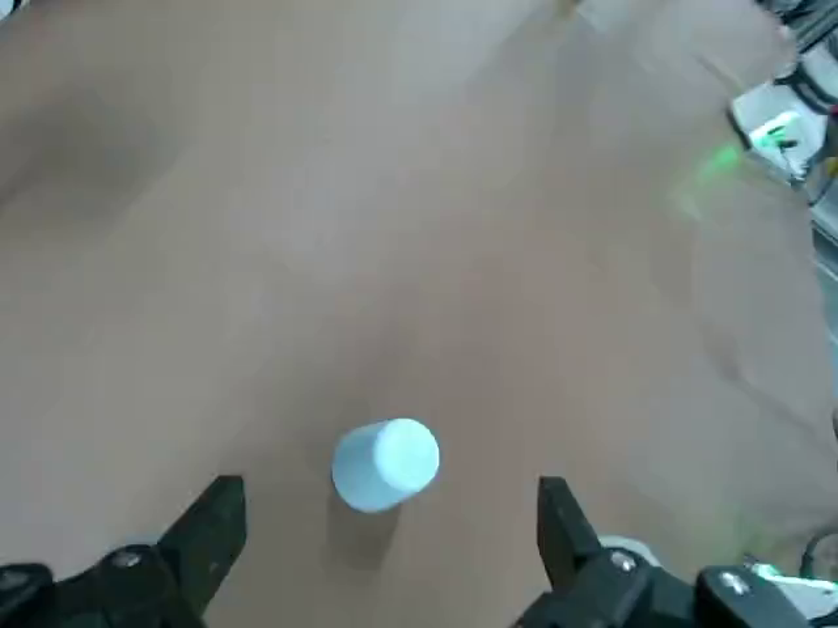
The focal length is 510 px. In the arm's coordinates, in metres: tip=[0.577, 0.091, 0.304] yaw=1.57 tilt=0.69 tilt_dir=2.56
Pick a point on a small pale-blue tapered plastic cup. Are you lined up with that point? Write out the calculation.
Small pale-blue tapered plastic cup: pixel (385, 462)
Spot straight below the gripper: (260, 527)
Error right in the picture ≈ 0.076 m
Error up in the picture ≈ 0.046 m
Picture right, in the arm's axes = (cos(yaw), sin(yaw)) = (cos(1.57), sin(1.57)) = (0.001, 1.000)
Picture up, in the arm's axes = (-sin(yaw), cos(yaw)) = (-1.000, 0.001)
Move = error right * picture right + error up * picture up = 0.076 * (0.001, 1.000) + 0.046 * (-1.000, 0.001) = (-0.046, 0.076) m
New position = tip + move = (0.577, 0.091) + (-0.046, 0.076) = (0.531, 0.167) m
Distance to move = sqrt((-0.046)^2 + 0.076^2) = 0.089 m
Lined up (within 0.02 m)? 0.089 >= 0.02, so no
